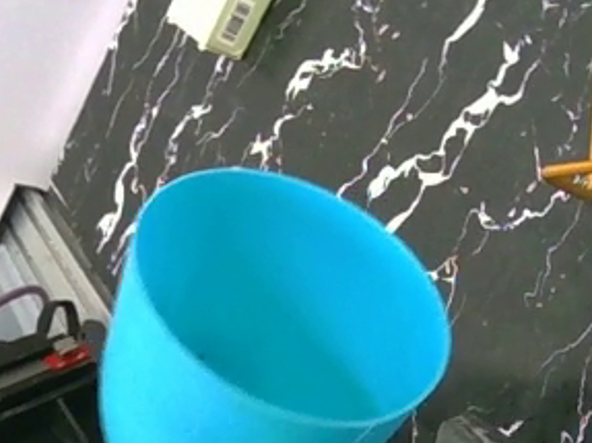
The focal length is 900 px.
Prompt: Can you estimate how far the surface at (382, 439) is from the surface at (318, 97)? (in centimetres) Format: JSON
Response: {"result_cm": 36.7}

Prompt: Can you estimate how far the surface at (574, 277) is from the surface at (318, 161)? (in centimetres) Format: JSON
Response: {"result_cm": 18.8}

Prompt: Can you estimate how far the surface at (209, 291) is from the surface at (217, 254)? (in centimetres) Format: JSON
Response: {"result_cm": 1.2}

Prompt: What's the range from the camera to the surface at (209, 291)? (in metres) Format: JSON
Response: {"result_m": 0.261}

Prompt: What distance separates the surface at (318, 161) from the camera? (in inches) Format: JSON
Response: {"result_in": 21.5}

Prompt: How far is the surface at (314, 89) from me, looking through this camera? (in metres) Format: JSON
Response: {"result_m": 0.562}

